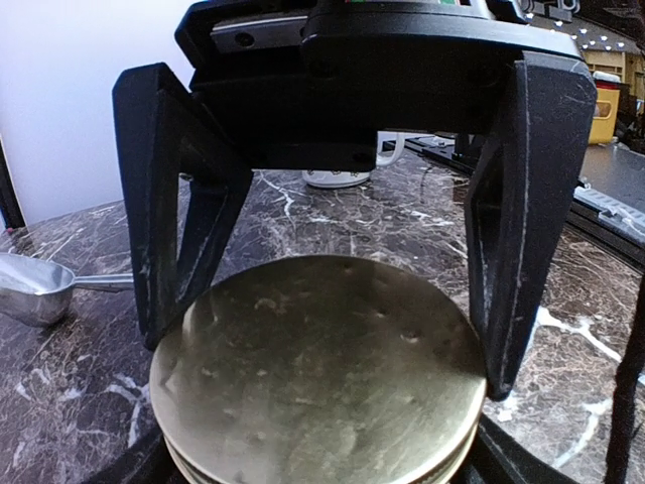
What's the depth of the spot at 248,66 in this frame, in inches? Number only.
4
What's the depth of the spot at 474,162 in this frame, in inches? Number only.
16
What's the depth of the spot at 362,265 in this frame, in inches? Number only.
4
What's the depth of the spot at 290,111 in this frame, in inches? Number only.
4
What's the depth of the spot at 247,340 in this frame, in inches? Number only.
3
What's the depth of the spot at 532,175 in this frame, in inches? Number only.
2
